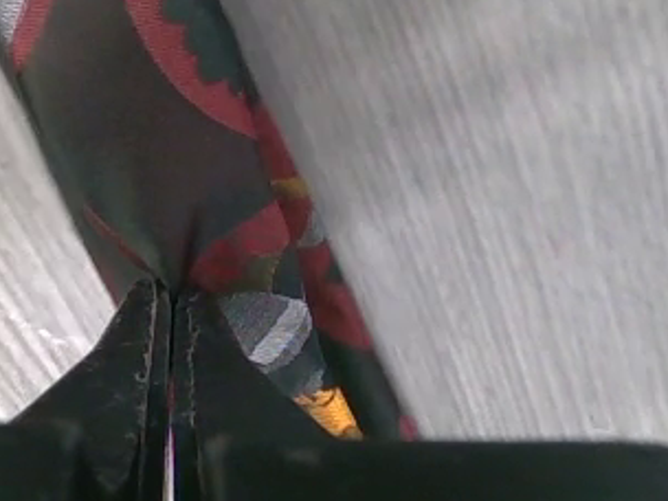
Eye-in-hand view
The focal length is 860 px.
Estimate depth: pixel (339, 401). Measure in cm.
Around 19.9 centimeters
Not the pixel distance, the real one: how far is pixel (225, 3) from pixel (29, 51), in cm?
Around 3.8 centimeters
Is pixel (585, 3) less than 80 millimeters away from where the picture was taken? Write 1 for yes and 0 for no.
0
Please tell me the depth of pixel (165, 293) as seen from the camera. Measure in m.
Around 0.137 meters
